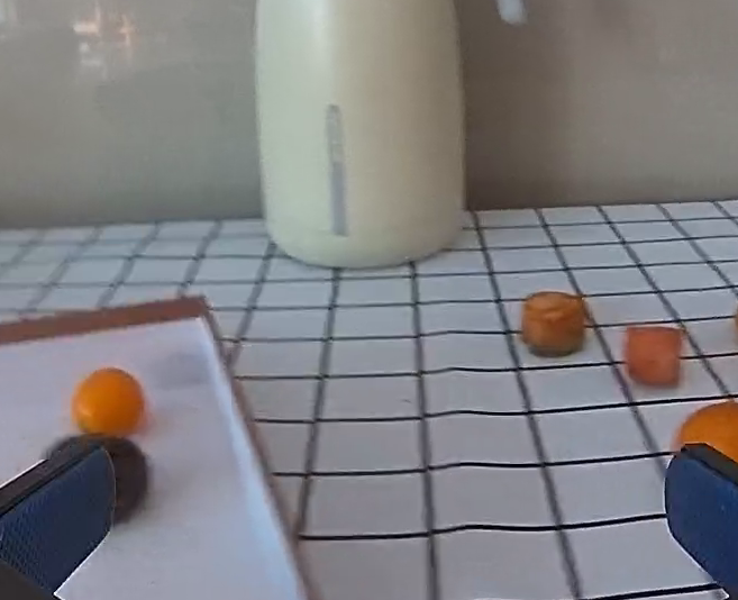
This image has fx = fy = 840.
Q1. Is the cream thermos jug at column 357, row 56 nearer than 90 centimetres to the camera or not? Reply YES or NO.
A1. YES.

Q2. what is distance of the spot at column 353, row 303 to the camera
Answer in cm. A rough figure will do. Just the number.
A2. 50

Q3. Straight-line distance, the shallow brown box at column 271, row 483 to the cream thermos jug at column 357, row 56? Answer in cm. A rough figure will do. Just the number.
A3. 30

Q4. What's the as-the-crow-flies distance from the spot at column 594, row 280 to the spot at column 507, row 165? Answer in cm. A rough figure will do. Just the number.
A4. 18

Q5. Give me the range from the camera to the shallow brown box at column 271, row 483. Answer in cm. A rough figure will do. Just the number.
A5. 26

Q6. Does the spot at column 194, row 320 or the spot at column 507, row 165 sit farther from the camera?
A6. spot at column 507, row 165

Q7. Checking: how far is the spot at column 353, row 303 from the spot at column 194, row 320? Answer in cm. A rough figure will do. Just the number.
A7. 13

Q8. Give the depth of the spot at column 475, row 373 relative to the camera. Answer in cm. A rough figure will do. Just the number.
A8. 41

